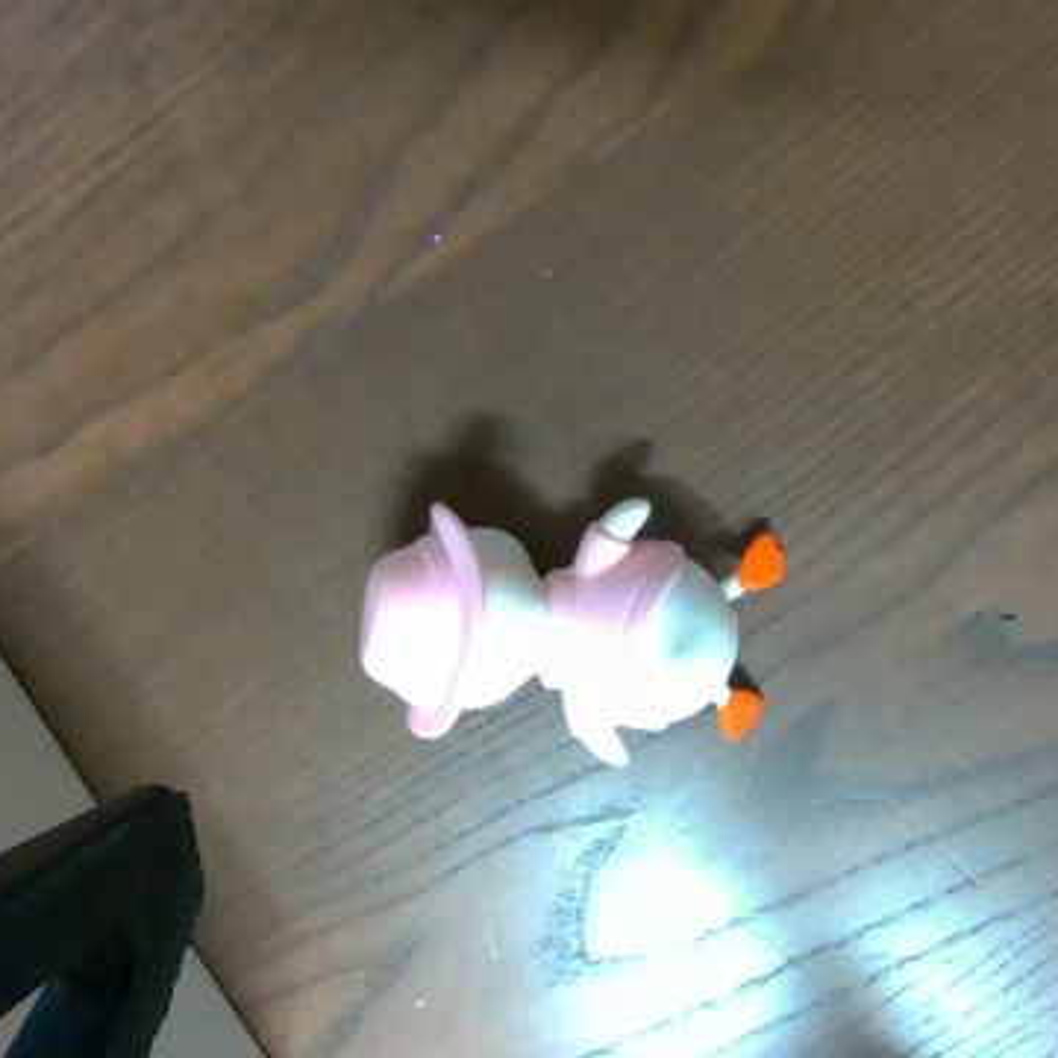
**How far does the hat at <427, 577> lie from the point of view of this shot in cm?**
25.6 centimeters.

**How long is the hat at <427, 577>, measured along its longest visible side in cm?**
5.4 centimeters.

